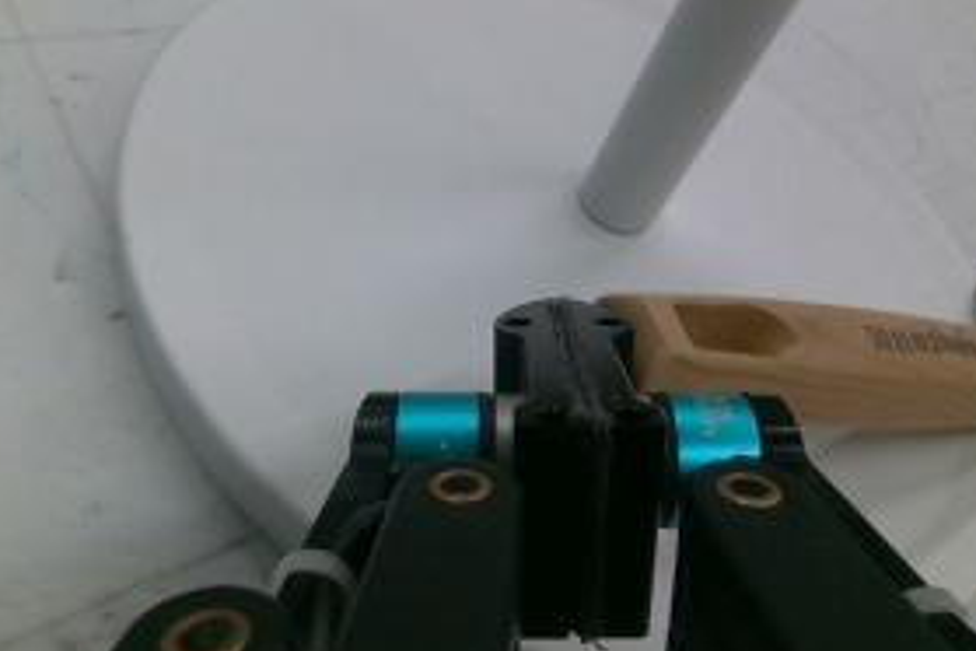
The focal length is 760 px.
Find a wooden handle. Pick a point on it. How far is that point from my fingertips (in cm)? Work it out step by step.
Where the fingertips would meet: at (547, 382), depth ≈ 11.4 cm
Wooden handle: at (862, 365), depth ≈ 12.2 cm
Forward = object depth - fingertip depth = 12.2 - 11.4 = 0.8 cm
Right of the fingertips ≈ 5.1 cm
Down from the fingertips ≈ -0.2 cm
Straight-line distance = √(forward² + right² + down²) = √(0.8² + 5.1² + (-0.2)²) = 5.2 cm
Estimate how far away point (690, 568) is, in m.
0.071
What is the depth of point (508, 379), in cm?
10.5
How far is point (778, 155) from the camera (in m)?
0.212
